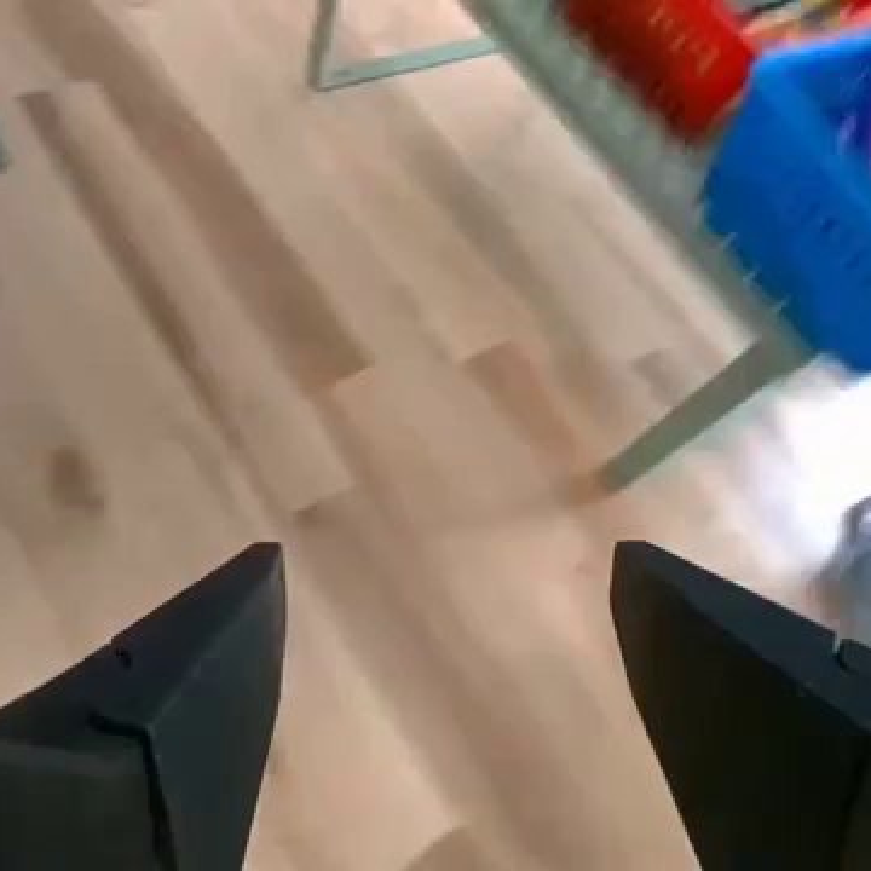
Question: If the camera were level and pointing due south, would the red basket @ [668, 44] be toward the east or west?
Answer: West.

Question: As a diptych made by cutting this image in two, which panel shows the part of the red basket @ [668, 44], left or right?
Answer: Right.

